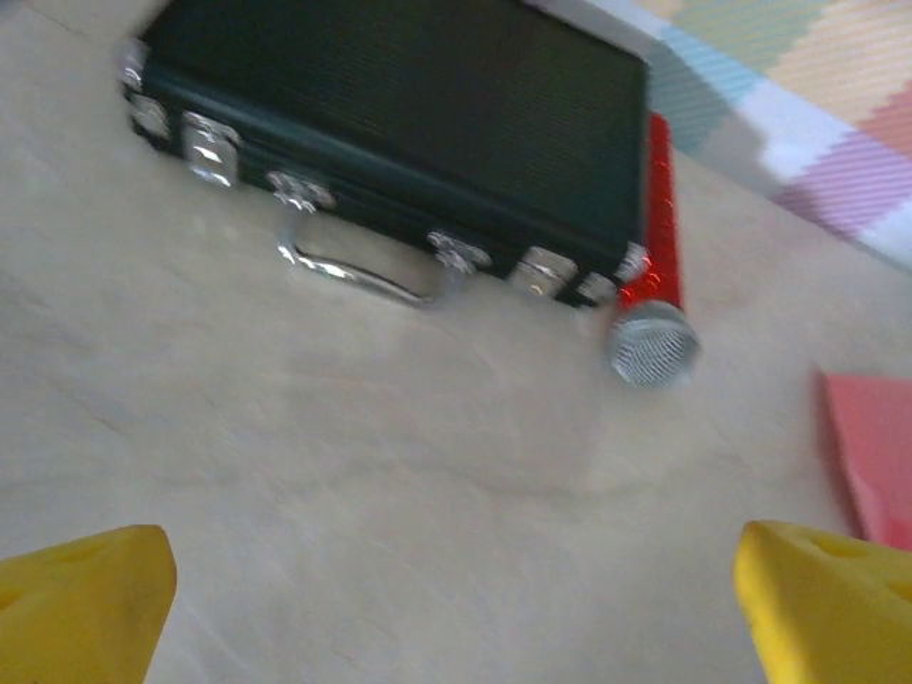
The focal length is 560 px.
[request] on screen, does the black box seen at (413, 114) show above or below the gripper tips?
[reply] above
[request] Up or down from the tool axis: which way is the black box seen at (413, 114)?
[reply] up
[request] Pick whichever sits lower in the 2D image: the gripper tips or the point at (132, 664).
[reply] the point at (132, 664)
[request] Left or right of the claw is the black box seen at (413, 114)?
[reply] left
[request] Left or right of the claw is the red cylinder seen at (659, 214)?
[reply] right
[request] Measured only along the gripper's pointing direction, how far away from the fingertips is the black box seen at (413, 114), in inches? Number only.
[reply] 10.5
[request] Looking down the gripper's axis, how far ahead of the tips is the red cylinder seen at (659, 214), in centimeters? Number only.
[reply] 31.3
